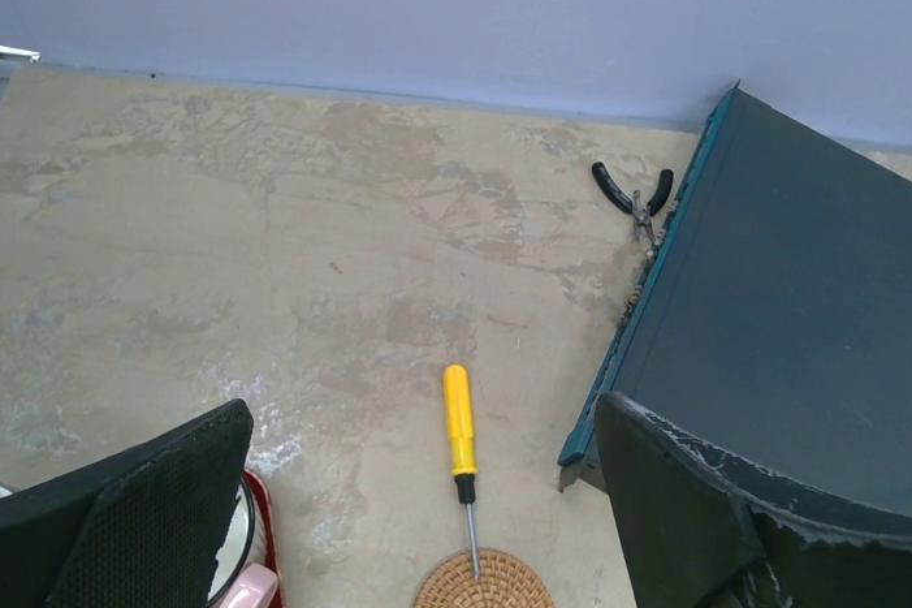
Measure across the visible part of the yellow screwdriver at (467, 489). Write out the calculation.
Real size ≈ 14.6 cm
Edge pixels: (453, 364), (477, 578)
Apparent size = √((477 - 453)² + (578 - 364)²) = 215 px
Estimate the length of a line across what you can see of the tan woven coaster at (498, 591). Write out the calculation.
Real size ≈ 8.1 cm
Edge pixels: (423, 583), (543, 583)
Apparent size = 543 - 423 = 120 px
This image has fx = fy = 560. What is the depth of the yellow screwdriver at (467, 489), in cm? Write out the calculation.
Depth = focal length × real size / apparent size = 560 × 14.6 / 215 = 38.0 cm
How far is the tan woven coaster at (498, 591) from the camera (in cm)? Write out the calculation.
Depth = focal length × real size / apparent size = 560 × 8.1 / 120 = 37.8 cm
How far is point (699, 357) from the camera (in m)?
0.428
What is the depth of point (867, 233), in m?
0.521
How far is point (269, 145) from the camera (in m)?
0.496
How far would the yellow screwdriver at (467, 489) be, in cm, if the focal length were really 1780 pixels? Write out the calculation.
Depth = focal length × real size / apparent size = 1780 × 14.6 / 215 = 120.9 cm
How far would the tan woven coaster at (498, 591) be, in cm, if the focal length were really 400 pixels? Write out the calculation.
Depth = focal length × real size / apparent size = 400 × 8.1 / 120 = 27.0 cm
